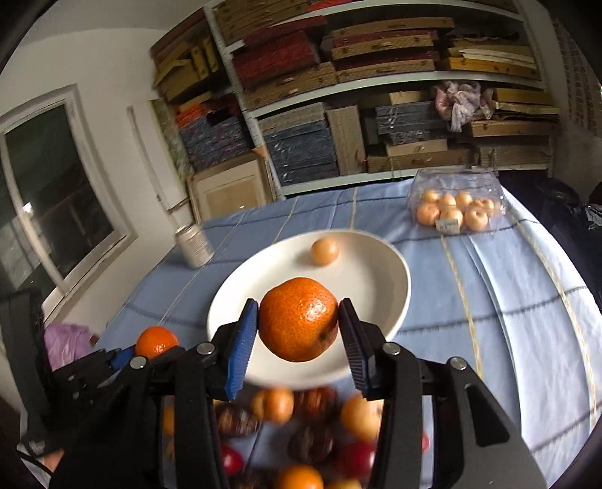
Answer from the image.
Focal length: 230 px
Q: Compare the depth of point 424,123 and point 266,307. Which is farther?
A: point 424,123
Q: For this image, determine the depth of point 266,137. Use cm.
A: 126.7
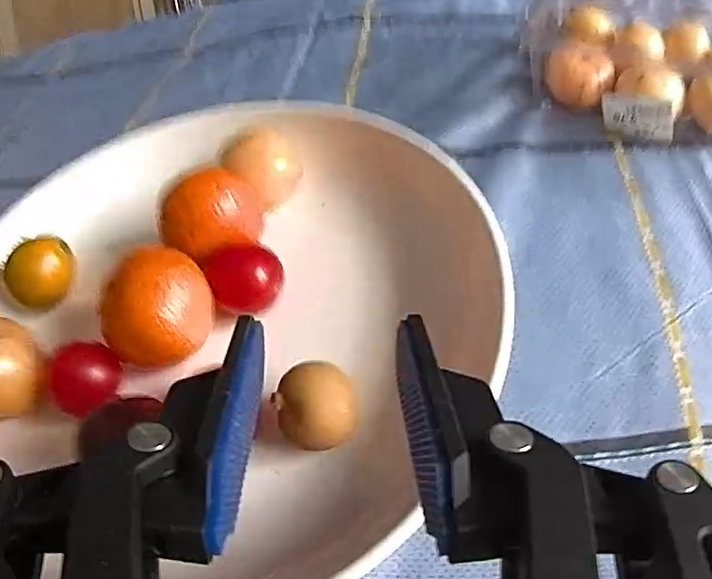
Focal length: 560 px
Q: Compare the depth of point 555,85 and point 469,189. Which is farther?
A: point 555,85
Q: For this image, determine the depth of point 245,78. Use cm.
A: 37.4
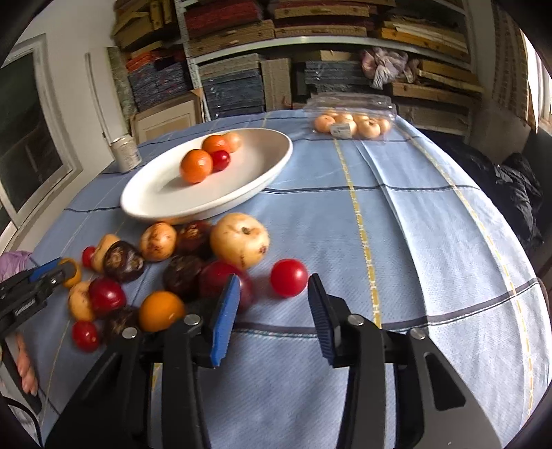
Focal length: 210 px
Q: Compare the depth of point 174,59 and point 176,327. Which is farther?
A: point 174,59
Q: For this image, determine the depth of point 170,107. Use cm.
A: 113.1
